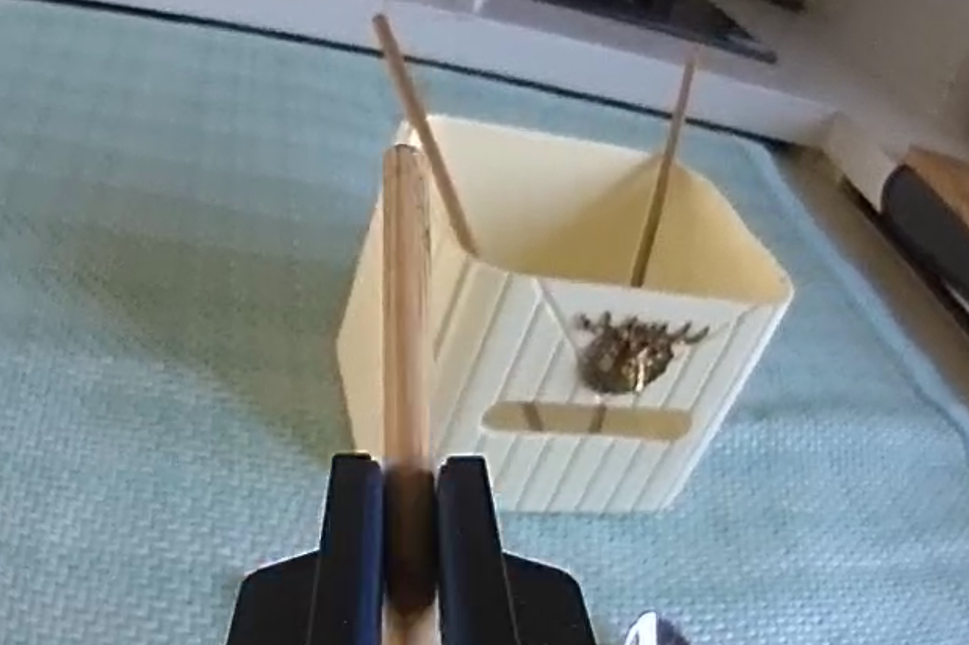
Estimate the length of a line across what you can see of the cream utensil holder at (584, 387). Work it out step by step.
Physical size ~ 17.4 cm
Opposite edges: (606, 511), (613, 147)
Size in the image = sqrt((613 - 606)**2 + (511 - 147)**2) = 364 px
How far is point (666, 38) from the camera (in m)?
0.93
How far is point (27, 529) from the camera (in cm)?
33.4
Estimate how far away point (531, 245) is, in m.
0.47
